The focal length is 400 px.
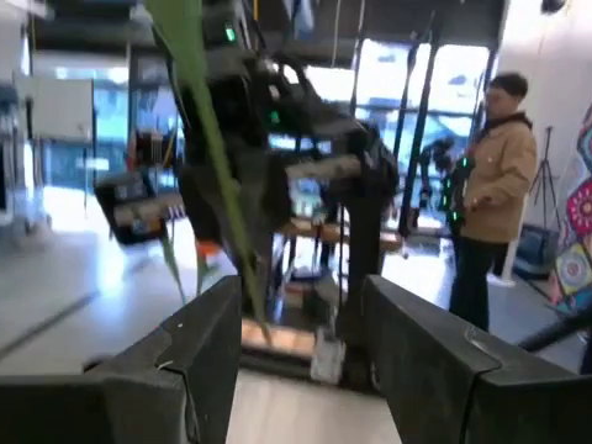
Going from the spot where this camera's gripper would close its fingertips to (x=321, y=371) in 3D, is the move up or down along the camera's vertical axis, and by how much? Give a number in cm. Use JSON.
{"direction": "down", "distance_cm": 25.7}

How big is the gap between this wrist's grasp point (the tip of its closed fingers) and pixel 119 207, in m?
0.197

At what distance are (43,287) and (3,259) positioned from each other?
782 millimetres

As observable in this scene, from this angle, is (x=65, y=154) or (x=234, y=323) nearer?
(x=234, y=323)

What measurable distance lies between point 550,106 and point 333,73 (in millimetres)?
2306

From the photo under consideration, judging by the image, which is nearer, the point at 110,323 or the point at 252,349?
the point at 252,349

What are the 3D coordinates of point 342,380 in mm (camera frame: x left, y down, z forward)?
(-82, 287, 726)

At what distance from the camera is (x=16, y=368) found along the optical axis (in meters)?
1.905

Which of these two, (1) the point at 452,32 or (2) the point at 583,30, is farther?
(1) the point at 452,32

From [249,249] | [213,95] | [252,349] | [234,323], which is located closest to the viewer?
[234,323]

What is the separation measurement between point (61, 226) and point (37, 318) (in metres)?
2.217

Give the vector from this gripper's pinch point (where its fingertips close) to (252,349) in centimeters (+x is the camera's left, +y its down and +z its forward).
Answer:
(9.1, 23.7, 68.7)

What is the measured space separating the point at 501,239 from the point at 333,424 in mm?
1855

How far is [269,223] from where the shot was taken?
25.4cm

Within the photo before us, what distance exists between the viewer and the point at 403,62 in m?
4.681

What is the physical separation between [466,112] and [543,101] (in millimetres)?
736

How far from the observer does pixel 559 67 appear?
4.231m

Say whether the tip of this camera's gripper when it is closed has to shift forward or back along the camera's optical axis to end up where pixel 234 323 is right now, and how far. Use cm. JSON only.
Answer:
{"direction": "back", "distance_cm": 2.1}

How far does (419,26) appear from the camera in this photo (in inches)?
183.86

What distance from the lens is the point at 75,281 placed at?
3.002 m

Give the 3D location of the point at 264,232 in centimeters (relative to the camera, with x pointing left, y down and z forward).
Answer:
(2.0, 0.6, 24.4)

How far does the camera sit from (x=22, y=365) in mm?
1932

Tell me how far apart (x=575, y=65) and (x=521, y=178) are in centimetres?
291.0

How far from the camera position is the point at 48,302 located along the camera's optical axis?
103.42 inches

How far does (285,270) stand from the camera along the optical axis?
2.833 meters

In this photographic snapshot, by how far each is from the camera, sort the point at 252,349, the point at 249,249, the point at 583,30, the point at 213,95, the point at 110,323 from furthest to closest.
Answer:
the point at 583,30
the point at 110,323
the point at 252,349
the point at 213,95
the point at 249,249

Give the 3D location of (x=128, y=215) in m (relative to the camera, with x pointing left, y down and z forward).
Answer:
(0.115, -0.005, 0.265)
